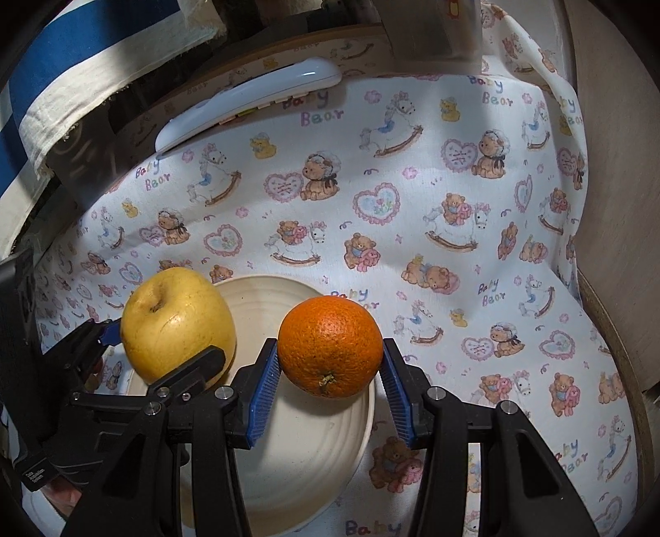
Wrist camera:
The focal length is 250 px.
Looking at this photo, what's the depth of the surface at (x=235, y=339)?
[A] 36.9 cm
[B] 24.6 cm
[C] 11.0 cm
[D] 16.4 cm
D
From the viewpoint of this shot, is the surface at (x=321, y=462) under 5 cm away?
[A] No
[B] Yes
A
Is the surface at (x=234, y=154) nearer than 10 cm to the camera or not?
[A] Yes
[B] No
B
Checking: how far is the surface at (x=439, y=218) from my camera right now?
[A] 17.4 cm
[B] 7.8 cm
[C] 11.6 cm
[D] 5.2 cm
A
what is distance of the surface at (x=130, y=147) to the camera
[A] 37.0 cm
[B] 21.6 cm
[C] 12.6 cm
B
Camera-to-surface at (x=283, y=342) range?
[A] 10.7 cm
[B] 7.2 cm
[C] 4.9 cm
A
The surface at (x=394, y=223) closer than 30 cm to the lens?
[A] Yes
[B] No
A
